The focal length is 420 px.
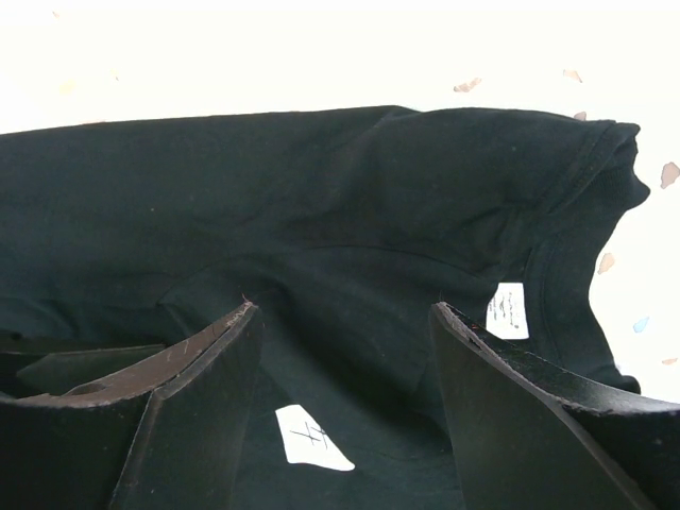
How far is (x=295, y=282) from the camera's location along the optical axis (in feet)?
0.807

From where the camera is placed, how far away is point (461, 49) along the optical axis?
0.625ft

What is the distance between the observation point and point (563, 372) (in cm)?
8.7

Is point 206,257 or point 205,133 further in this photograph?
point 206,257

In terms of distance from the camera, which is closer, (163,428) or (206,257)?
(163,428)

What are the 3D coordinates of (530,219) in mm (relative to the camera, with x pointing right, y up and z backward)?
(90, 21, -206)

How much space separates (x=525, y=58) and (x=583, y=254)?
0.100 meters

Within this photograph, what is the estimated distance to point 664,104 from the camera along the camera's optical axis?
18.4 centimetres

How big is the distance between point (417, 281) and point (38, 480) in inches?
7.73

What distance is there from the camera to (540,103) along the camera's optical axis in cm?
19.3

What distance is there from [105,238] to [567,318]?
0.870 feet

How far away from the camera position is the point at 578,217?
8.03 inches

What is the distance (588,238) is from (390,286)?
103 mm

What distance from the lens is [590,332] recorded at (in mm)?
222

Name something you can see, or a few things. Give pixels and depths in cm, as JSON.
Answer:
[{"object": "neck label", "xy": [510, 310], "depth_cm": 22.4}, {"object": "white tag", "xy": [310, 438], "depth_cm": 28.5}]

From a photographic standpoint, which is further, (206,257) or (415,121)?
(206,257)

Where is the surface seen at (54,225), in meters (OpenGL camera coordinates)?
(-0.174, 0.021, -0.245)

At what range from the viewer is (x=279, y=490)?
307mm
